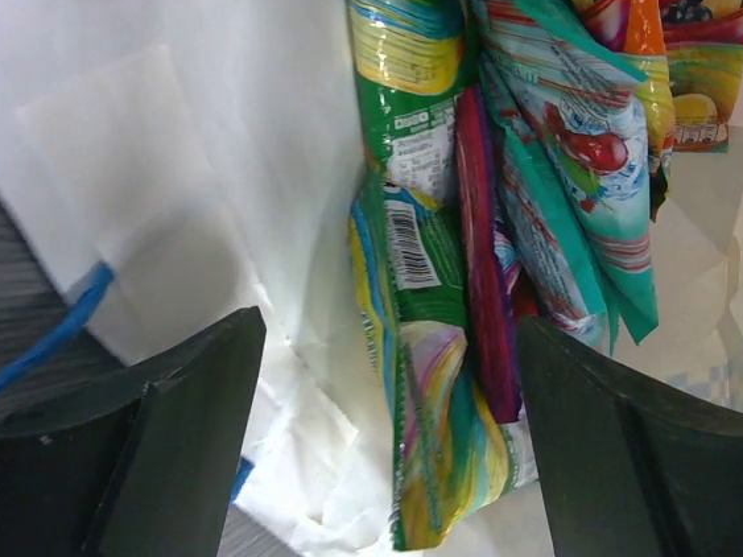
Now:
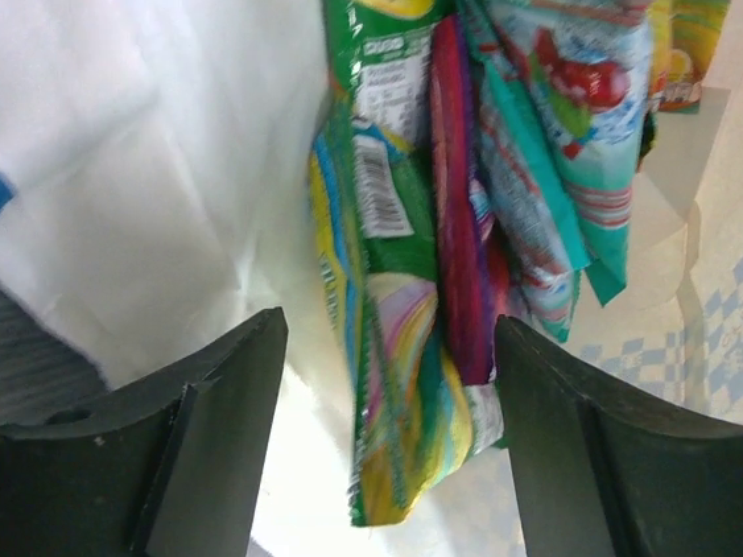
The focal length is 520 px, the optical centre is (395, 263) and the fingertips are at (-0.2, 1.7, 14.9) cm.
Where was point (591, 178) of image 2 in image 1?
[609, 229]
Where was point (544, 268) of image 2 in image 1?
[565, 314]
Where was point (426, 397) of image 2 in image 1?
[457, 432]
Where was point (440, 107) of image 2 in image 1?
[465, 169]
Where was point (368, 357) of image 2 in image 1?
[403, 396]
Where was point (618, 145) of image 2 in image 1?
[627, 201]
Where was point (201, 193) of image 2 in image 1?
[255, 260]
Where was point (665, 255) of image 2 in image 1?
[707, 288]
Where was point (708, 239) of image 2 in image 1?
out of view
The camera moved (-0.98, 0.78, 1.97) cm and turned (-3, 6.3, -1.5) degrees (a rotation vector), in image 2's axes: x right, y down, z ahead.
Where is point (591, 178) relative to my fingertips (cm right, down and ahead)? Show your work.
Match in image 1: (609, 229)
Lens distortion: small
Without the rotation = (609, 229) rotated by (3, -6.3, 1.5) degrees = (547, 208)
Shift in x = 547 - 591 = -44 px
Pixels from centre = 547 - 395 = 152 px
Depth = (focal length * move right - pixels from centre * move ahead) / shift = (520 * (-0.98) - 152 * 1.97) / (-44) = (-509.6 - 299.44) / (-44) = -809.04 / (-44) = 18.4 cm
Right of the camera = (x - centre x) * depth / focal length = (591 - 395) * 18.4 / 520 = 6.9 cm
Down from the camera = (y - centre y) * depth / focal length = (178 - 263) * 18.4 / 520 = -3.0 cm
From the fingertips = (right, down, depth) - fingertips = (6.9, -3.0, 18.4) - (-0.2, 1.7, 14.9) = (7.1, -4.7, 3.5) cm
Between the fingers? no
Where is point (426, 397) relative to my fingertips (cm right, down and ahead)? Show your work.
Match in image 1: (457, 432)
Lens distortion: small
Without the rotation = (457, 432) rotated by (3, -6.3, 1.5) degrees = (395, 402)
Shift in x = 395 - 426 = -31 px
Pixels from centre = 395 - 395 = 0 px
Depth = (focal length * move right - pixels from centre * move ahead) / shift = (520 * (-0.98) - 0 * 1.97) / (-31) = (-509.6 - 0) / (-31) = -509.6 / (-31) = 16.4 cm
Right of the camera = (x - centre x) * depth / focal length = (426 - 395) * 16.4 / 520 = 1.0 cm
Down from the camera = (y - centre y) * depth / focal length = (397 - 263) * 16.4 / 520 = 4.2 cm
From the fingertips = (right, down, depth) - fingertips = (1.0, 4.2, 16.4) - (-0.2, 1.7, 14.9) = (1.2, 2.5, 1.5) cm
Between the fingers? no
